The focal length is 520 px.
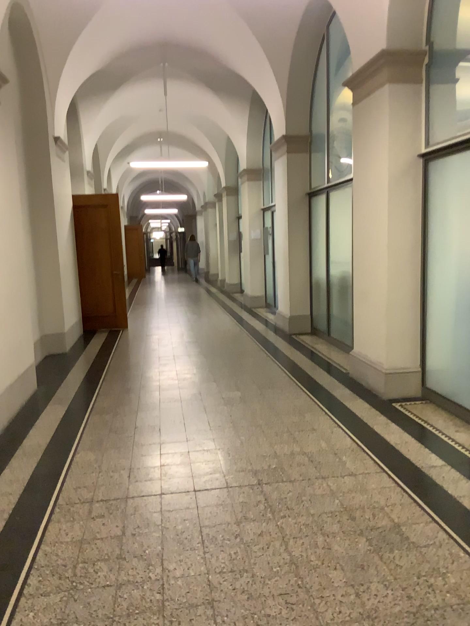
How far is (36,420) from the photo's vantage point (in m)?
4.39

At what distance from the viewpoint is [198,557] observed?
2.46m

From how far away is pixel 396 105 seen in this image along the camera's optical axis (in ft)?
14.9

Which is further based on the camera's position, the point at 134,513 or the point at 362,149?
the point at 362,149

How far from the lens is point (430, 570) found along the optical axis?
90.9 inches

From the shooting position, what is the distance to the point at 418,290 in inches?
191

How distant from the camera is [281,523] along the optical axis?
2721mm

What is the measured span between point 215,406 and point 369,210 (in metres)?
2.33

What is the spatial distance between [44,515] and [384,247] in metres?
3.47

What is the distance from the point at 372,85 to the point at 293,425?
311 cm

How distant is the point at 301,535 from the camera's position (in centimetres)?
260

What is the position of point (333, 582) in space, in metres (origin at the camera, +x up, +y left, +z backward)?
(-1.17, -0.42, -2.25)

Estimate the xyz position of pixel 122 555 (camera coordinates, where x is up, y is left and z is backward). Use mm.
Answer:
(-1171, 545, -2500)

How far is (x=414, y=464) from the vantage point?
3352 millimetres

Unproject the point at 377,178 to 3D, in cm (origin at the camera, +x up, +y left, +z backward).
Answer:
(122, -129, -477)

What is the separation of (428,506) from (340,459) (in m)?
0.73

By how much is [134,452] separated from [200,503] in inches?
35.9

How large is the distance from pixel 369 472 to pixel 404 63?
3409 mm

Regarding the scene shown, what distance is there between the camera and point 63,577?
2.36 meters

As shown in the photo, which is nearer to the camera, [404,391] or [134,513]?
[134,513]
